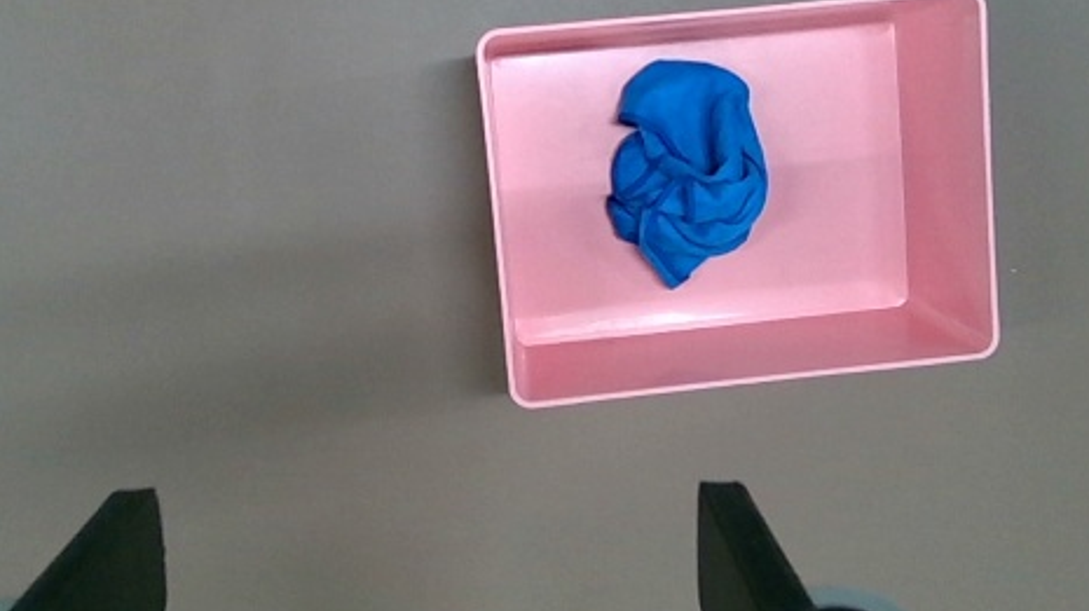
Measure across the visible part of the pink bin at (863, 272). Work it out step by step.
Real size ≈ 33.1 cm
Edge pixels: (494, 220), (988, 175)
Size in pixels = √((988 - 494)² + (220 - 175)²) = 496 px
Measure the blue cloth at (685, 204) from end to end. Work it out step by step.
Real size ≈ 15.9 cm
Edge pixels: (675, 287), (703, 64)
Size in pixels = √((703 - 675)² + (287 - 64)²) = 225 px
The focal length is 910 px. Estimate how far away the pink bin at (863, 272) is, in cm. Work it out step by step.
Distance = focal length · real size / size in pixels = 910 · 33.1 / 496 = 60.7 cm
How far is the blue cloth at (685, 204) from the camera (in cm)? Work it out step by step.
Distance = focal length · real size / size in pixels = 910 · 15.9 / 225 = 64.3 cm
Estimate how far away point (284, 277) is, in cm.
66.2
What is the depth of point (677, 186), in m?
0.628
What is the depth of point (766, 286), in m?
0.673
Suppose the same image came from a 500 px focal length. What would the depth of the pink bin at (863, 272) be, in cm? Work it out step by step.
Distance = focal length · real size / size in pixels = 500 · 33.1 / 496 = 33.4 cm
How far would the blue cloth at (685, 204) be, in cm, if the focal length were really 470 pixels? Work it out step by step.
Distance = focal length · real size / size in pixels = 470 · 15.9 / 225 = 33.2 cm
